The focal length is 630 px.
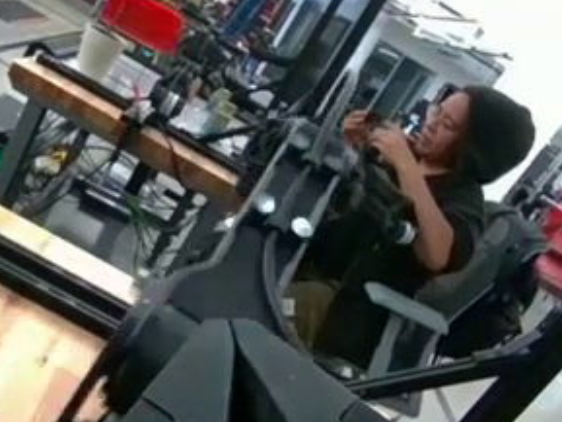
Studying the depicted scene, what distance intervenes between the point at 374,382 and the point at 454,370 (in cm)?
9.1

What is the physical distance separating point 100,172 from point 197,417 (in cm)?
304.5

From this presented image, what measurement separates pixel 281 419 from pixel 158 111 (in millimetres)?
1836

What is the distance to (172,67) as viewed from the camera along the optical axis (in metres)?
2.070

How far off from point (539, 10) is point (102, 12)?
423.6 centimetres

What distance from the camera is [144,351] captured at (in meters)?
0.261

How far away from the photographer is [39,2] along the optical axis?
17.761 ft

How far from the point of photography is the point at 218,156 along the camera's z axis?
6.067 feet

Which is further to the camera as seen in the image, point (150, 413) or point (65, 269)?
point (65, 269)

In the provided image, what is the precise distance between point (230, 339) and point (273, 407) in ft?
0.068

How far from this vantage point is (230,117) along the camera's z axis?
7.013 ft

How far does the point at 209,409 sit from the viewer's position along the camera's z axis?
0.231 feet

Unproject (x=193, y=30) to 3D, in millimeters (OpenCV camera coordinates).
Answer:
(-288, -582, 2037)

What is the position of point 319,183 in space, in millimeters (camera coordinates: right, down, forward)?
(22, -16, 398)

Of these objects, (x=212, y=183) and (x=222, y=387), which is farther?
(x=212, y=183)

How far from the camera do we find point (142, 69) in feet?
6.757

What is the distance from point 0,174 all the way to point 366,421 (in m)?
1.946

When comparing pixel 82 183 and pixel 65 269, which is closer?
pixel 65 269

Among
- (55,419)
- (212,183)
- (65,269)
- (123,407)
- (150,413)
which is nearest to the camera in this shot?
(150,413)

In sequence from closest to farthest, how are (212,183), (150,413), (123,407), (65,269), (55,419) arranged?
1. (150,413)
2. (123,407)
3. (55,419)
4. (65,269)
5. (212,183)

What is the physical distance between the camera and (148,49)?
82.75 inches

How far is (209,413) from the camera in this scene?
6.9 cm

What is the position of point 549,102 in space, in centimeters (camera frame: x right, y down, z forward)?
(208.4, -85.4, 542.6)
